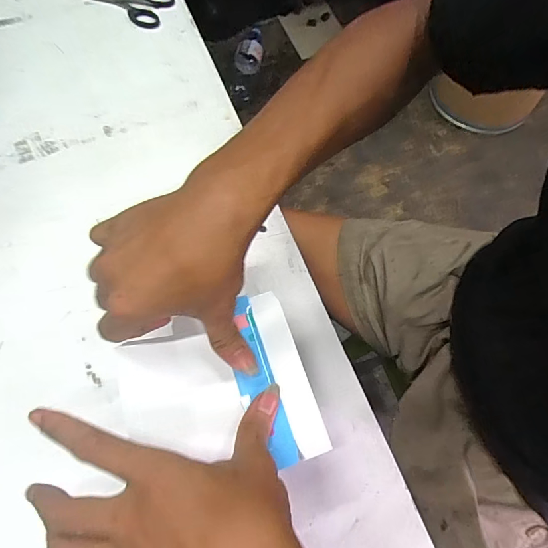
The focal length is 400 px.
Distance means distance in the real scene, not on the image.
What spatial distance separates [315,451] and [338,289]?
0.300m

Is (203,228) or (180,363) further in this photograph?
(180,363)

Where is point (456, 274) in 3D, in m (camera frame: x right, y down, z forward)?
(0.231, 0.002, 0.493)

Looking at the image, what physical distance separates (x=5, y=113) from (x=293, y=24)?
1278 millimetres

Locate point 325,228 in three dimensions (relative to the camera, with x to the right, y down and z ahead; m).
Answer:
(0.077, -0.065, 0.570)

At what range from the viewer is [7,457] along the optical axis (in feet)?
1.184

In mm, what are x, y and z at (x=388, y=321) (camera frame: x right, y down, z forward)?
(150, 61, 504)

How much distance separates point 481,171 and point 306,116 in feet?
4.055

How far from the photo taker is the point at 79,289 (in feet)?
1.388

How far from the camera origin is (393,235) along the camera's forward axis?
531mm

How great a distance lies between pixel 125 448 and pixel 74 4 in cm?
65.0

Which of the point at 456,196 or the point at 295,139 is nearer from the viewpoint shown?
the point at 295,139

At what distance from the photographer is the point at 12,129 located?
51.0 centimetres

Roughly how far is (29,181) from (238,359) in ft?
1.205

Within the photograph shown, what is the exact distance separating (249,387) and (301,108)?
0.647 ft

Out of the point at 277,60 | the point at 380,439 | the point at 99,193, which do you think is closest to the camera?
the point at 380,439

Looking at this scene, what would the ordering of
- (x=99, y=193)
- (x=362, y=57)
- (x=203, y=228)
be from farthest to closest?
(x=99, y=193), (x=362, y=57), (x=203, y=228)

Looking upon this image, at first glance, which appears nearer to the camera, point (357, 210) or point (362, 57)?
point (362, 57)

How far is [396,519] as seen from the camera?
0.329 metres

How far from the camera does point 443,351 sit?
0.479 metres

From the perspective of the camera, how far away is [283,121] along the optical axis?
261 millimetres

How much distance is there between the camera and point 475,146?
130.1 cm

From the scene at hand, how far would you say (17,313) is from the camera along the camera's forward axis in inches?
16.25
